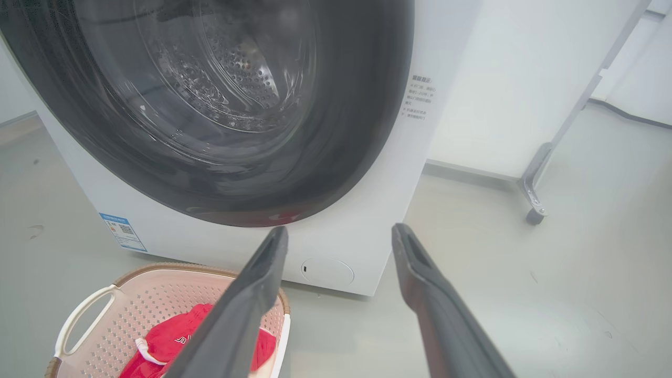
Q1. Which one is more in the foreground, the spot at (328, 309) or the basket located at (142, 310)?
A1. the basket located at (142, 310)

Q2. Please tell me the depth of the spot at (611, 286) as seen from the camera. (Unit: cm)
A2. Around 68.5 cm.

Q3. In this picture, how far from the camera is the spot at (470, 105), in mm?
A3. Roughly 855 mm.

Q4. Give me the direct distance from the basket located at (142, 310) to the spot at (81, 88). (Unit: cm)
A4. About 35.6 cm apart.

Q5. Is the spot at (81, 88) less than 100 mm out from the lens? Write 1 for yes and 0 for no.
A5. 0

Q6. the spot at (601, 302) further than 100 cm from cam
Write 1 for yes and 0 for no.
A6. 0

